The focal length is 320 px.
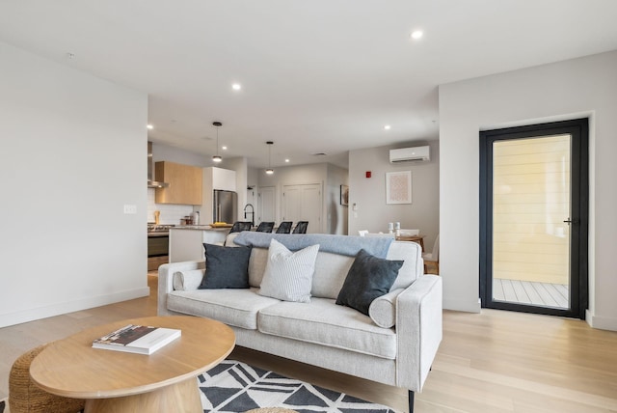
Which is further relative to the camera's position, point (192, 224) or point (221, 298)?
point (192, 224)

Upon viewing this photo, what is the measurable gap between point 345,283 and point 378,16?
83.2 inches

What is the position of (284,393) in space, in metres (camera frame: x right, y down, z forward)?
(-0.14, 1.11, 1.88)

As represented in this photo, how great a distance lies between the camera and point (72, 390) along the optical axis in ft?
3.47

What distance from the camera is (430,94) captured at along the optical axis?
4.13m

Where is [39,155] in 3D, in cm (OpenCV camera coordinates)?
(-274, -52, 322)

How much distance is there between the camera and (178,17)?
8.46 ft

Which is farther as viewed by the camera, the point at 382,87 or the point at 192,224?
the point at 192,224

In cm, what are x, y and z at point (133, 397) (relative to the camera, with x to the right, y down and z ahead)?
(-68, 74, 123)

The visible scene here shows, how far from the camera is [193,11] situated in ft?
8.18

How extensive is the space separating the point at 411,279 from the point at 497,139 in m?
2.51

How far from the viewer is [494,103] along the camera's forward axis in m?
3.54

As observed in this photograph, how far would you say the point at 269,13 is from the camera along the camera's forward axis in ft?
8.30

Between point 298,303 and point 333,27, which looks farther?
point 333,27

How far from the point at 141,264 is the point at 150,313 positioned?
3.12 feet

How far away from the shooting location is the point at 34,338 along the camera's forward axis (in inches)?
107

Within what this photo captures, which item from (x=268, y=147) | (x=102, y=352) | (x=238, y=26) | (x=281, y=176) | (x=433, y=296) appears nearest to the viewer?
(x=102, y=352)

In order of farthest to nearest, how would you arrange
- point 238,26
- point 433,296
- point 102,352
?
point 238,26 → point 433,296 → point 102,352

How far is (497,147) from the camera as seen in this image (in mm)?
3760

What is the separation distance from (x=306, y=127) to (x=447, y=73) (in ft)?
9.00

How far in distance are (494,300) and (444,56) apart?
9.07 feet

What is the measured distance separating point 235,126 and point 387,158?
11.2 ft

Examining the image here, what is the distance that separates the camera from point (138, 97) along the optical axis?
411 cm
